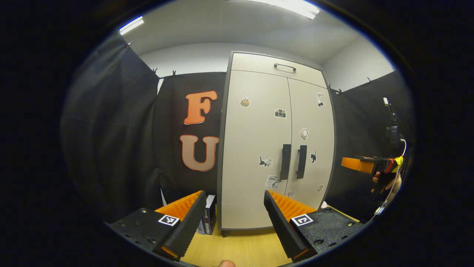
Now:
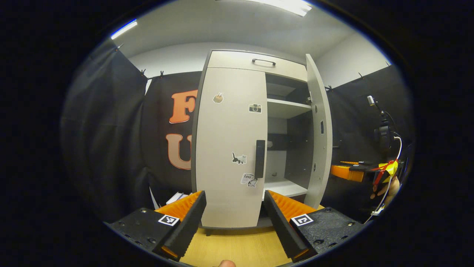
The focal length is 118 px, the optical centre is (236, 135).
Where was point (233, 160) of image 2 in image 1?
[260, 163]
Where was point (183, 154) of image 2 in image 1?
[198, 155]
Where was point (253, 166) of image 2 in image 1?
[278, 169]
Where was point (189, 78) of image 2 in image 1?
[203, 78]
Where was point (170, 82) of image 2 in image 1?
[184, 82]
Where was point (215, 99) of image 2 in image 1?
[242, 103]
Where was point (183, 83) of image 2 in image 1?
[197, 84]
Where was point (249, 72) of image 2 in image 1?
[272, 77]
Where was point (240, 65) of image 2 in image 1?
[263, 69]
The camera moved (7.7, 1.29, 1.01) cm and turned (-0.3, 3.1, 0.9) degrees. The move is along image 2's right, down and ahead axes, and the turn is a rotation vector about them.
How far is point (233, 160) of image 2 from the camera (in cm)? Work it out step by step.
Match in image 1: (260, 163)
Lens distortion: too large to triangulate
Estimated depth: about 41.6 cm
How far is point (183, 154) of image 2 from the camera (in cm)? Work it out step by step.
Match in image 1: (198, 155)
Lens distortion: small
With the camera's turn undone = (198, 155) rotated by (0.3, -3.1, -0.9) degrees = (191, 155)
Parallax in x = 191 - 183 = 8 px, too small to triangulate
Estimated depth: about 90.4 cm
